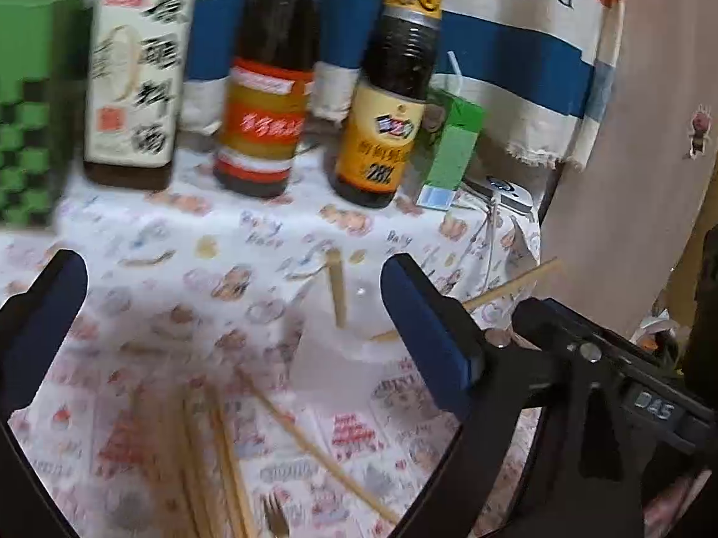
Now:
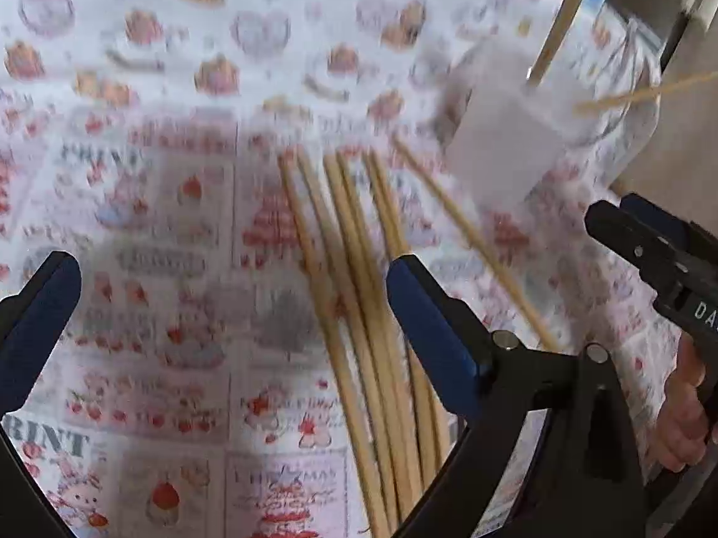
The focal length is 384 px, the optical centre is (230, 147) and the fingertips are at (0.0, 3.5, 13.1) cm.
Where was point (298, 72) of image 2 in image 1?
[145, 324]
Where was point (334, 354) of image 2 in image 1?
[167, 537]
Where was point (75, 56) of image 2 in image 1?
out of view
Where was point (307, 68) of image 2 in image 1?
[151, 322]
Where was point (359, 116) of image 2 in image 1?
[207, 350]
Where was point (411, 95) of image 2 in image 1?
[252, 328]
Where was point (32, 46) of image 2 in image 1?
out of view
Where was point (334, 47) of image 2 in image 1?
[170, 306]
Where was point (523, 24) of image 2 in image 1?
[355, 255]
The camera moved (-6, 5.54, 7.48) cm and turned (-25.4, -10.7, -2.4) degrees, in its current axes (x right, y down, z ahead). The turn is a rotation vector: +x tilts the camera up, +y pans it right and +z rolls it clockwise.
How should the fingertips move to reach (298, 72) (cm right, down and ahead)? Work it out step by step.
Same point in image 1: (145, 324)
Lens distortion: too large to triangulate
Depth: about 25.0 cm
Right of the camera: about 4.5 cm
Down from the camera: about -5.1 cm
From the fingertips = (right, down, depth) - fingertips = (4.5, -5.1, 25.0) - (0.0, 3.5, 13.1) = (4.5, -8.6, 11.9) cm
Is that point where the fingertips would close? no
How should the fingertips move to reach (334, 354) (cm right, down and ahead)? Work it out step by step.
Same point in image 1: (167, 537)
Lens distortion: too large to triangulate
Depth: about 15.8 cm
Right of the camera: about 4.9 cm
Down from the camera: about 9.8 cm
From the fingertips = (right, down, depth) - fingertips = (4.9, 9.8, 15.8) - (0.0, 3.5, 13.1) = (4.9, 6.3, 2.7) cm
Is that point where the fingertips would close? no
